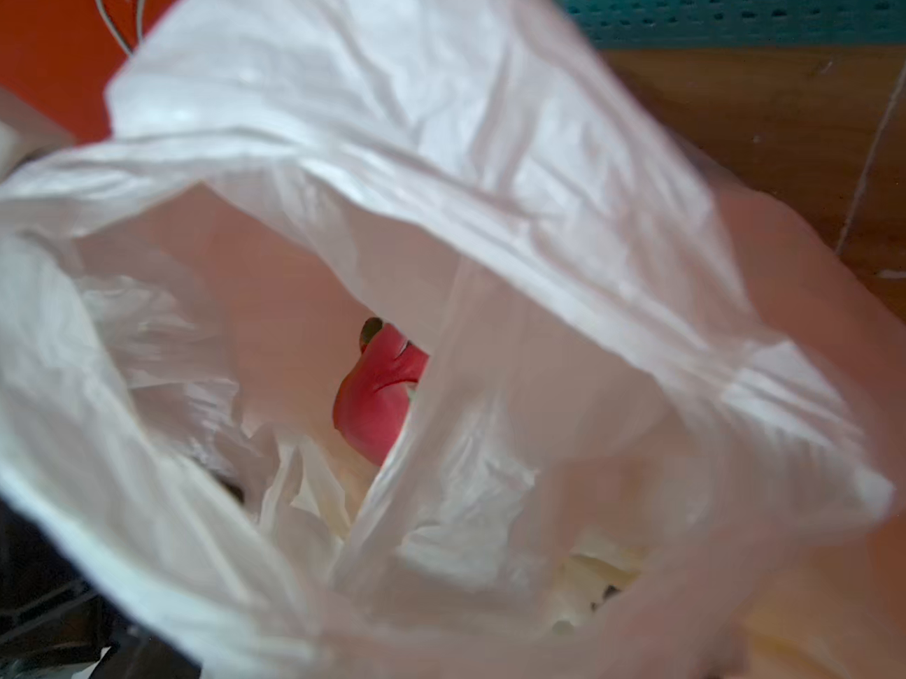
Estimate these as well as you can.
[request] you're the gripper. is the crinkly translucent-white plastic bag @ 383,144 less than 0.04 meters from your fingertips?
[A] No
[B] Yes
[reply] A
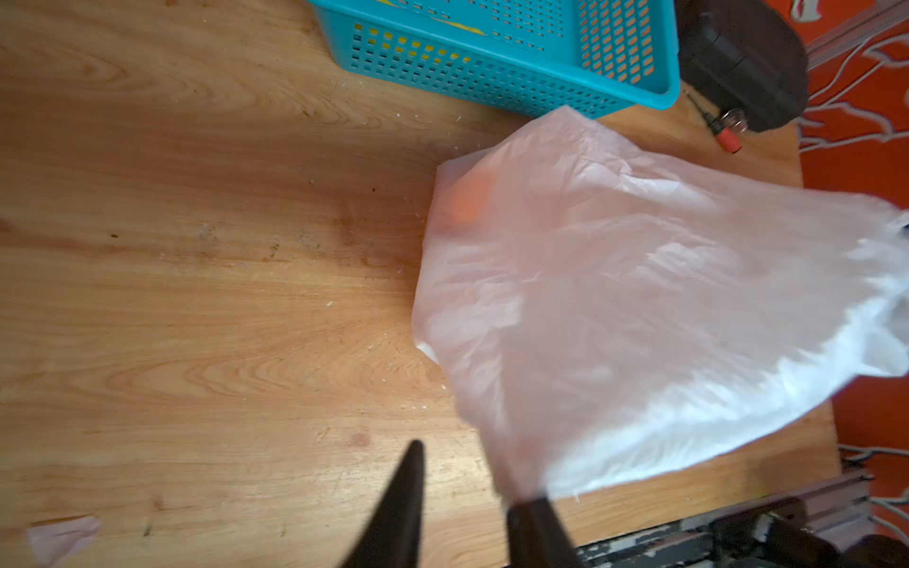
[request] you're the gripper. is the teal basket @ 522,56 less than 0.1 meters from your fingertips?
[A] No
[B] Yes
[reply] A
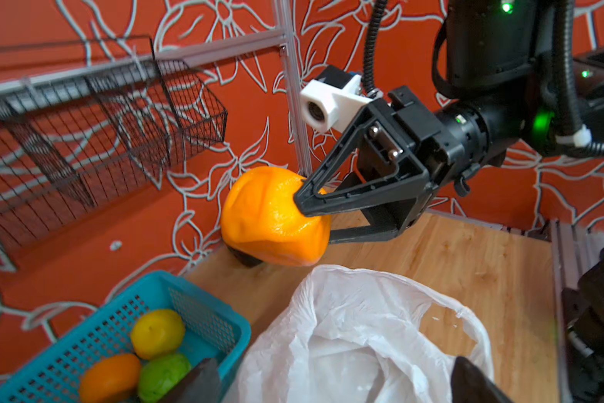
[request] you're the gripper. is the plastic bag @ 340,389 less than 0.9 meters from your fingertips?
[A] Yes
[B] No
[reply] A
